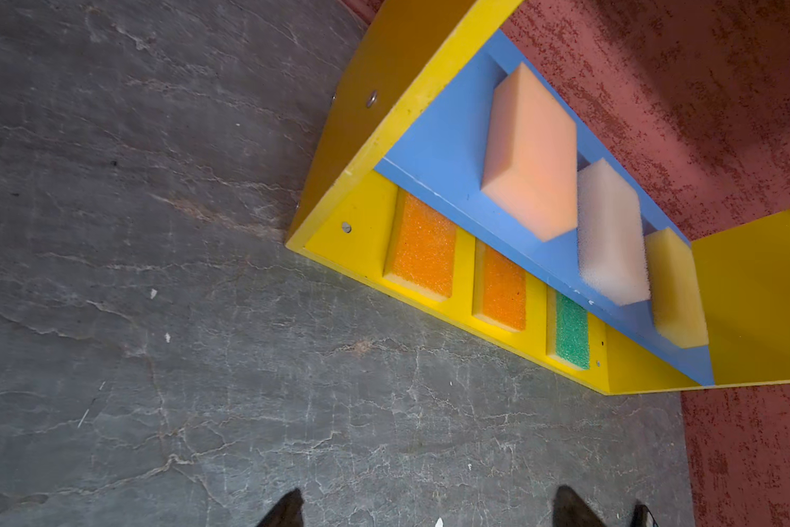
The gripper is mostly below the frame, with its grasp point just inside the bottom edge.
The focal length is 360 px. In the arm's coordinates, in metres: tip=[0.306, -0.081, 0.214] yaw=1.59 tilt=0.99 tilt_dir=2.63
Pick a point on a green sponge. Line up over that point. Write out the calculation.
Green sponge: pixel (568, 316)
Spot straight below the gripper: (242, 468)
Error right in the image ≈ 0.373 m
Error up in the image ≈ 0.163 m
Image right, in the arm's axes = (cos(yaw), sin(yaw)) = (cos(1.59), sin(1.59)) = (-0.019, 1.000)
Image up, in the arm's axes = (-sin(yaw), cos(yaw)) = (-1.000, -0.019)
Move = error right × image right + error up × image up = 0.373 × (-0.019, 1.000) + 0.163 × (-1.000, -0.019) = (-0.170, 0.370) m
Goal = tip + move = (0.306, -0.081) + (-0.170, 0.370) = (0.136, 0.289) m
Length of the move = √((-0.170)² + 0.370²) = 0.407 m
Lined up before the move (within 0.02 m)? 0.407 ≥ 0.02, so no
